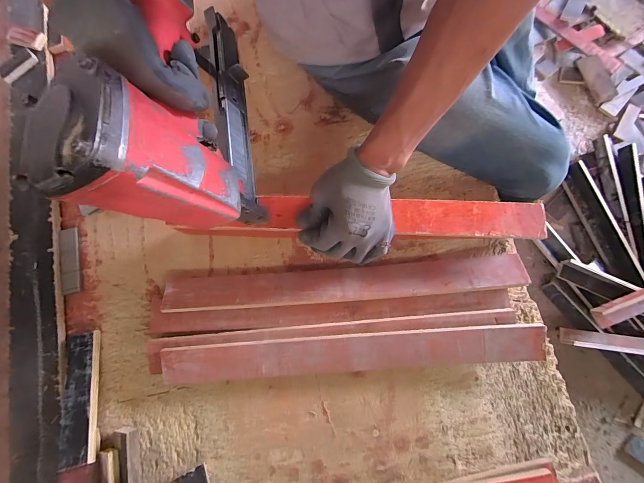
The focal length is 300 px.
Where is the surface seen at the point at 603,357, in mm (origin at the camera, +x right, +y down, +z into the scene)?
(957, 396, 1009)

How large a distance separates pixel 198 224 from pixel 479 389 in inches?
16.72

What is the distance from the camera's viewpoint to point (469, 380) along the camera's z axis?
0.416m

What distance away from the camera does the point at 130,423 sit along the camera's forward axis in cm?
41.7

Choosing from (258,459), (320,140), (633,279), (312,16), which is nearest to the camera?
(312,16)

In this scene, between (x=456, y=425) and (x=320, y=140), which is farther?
(x=320, y=140)

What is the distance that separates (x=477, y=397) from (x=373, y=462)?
0.551ft

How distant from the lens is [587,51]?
4.000 ft

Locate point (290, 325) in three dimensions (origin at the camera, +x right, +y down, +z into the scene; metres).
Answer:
(-0.044, 0.119, 0.421)

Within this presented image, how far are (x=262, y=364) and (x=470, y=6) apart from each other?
0.440 meters

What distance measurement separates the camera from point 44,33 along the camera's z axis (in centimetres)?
54.5

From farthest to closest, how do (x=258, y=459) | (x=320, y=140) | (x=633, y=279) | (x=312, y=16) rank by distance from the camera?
(x=633, y=279) > (x=320, y=140) > (x=258, y=459) > (x=312, y=16)

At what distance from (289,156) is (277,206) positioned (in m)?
0.119

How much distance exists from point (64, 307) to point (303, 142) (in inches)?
17.53

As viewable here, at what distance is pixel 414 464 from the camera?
39.3 cm

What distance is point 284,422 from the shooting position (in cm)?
40.7

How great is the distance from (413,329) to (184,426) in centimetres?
34.6

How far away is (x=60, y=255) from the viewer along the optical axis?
46.1 centimetres

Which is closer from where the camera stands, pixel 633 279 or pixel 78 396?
pixel 78 396

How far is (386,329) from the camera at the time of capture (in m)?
0.409

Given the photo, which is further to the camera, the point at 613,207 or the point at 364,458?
the point at 613,207

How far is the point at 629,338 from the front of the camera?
1.004 metres

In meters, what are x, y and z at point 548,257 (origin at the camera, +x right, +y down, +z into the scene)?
(0.836, 0.059, 1.096)
